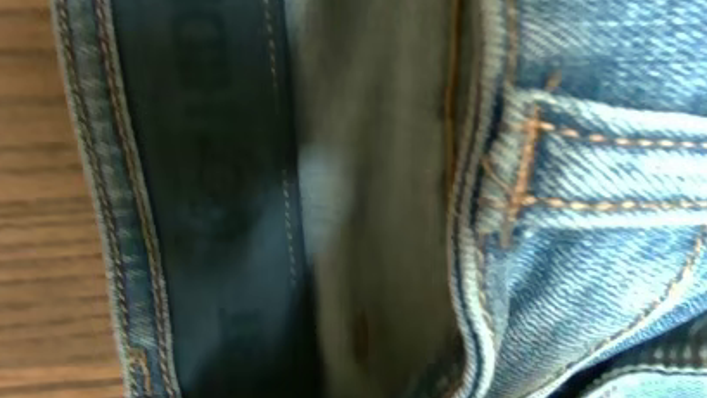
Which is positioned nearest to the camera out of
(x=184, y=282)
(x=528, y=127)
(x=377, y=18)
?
(x=528, y=127)

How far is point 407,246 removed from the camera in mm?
93

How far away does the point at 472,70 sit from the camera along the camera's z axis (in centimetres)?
7.5

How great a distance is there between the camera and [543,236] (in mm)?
79

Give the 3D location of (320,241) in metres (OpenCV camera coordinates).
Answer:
(-0.006, 0.008, 0.111)

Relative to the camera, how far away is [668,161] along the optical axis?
0.247ft

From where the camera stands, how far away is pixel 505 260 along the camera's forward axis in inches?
3.12

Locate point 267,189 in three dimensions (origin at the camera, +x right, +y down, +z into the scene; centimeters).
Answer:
(-1.7, -0.2, 11.1)

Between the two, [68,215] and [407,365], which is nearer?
[407,365]

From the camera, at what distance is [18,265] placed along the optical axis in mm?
122

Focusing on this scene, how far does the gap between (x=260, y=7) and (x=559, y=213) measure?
0.207 ft

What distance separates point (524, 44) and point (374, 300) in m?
0.053

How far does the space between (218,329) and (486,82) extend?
7.6 cm

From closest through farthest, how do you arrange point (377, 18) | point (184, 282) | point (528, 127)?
point (528, 127), point (377, 18), point (184, 282)

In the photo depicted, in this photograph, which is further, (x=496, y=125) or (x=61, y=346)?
(x=61, y=346)

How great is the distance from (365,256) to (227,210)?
0.029 metres

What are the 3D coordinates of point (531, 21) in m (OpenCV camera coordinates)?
(0.022, -0.022, 0.070)

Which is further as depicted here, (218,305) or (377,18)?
(218,305)

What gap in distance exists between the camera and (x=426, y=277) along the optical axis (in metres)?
0.089

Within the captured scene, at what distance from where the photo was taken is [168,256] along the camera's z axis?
113 mm

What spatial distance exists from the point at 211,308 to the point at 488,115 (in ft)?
0.236

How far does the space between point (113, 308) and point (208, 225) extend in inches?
1.29

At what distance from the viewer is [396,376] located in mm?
99
